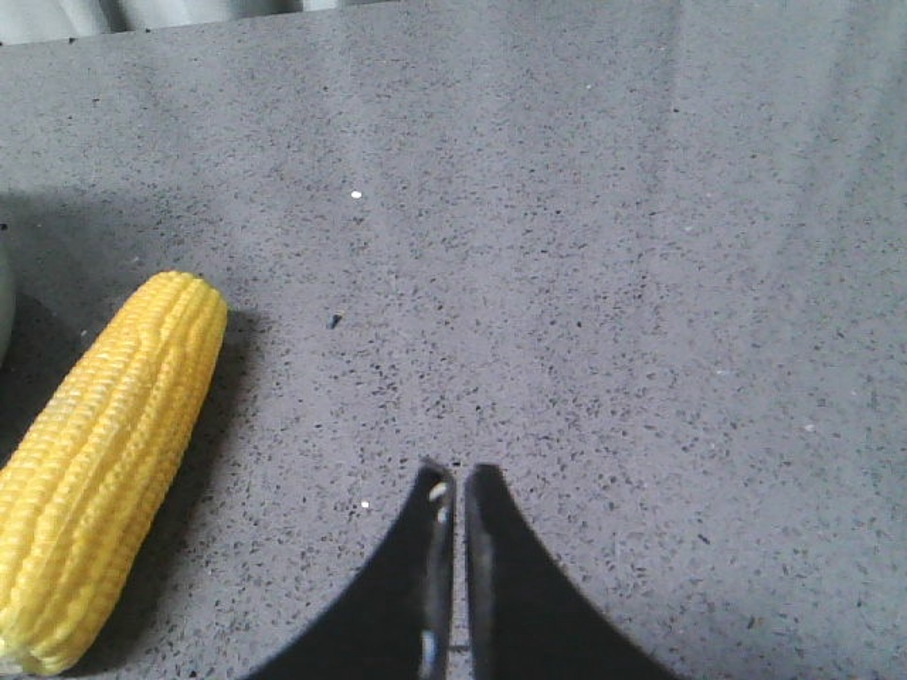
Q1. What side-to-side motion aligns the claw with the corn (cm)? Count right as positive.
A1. -11.8

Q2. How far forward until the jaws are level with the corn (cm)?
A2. 9.5

